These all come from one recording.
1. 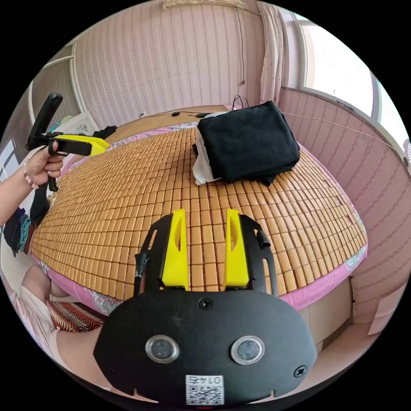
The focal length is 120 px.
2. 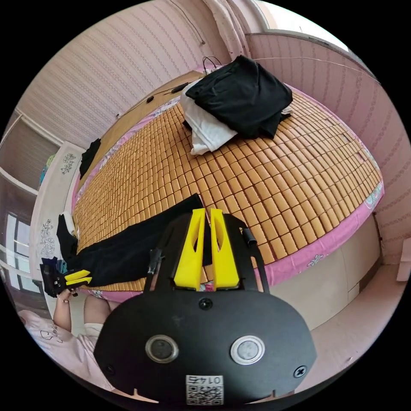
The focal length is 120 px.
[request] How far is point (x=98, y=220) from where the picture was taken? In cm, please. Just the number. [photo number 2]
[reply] 52.3
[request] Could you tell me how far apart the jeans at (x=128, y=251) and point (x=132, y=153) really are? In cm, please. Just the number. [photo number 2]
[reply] 51.7
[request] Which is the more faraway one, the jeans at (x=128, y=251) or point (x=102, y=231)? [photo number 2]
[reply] point (x=102, y=231)
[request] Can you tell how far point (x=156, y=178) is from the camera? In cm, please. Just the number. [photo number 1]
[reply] 40.3
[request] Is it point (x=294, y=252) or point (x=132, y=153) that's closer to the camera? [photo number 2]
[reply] point (x=294, y=252)
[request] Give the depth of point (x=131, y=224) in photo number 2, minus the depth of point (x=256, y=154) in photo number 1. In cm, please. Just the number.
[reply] 7.3
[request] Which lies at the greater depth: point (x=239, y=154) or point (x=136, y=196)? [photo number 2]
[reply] point (x=136, y=196)
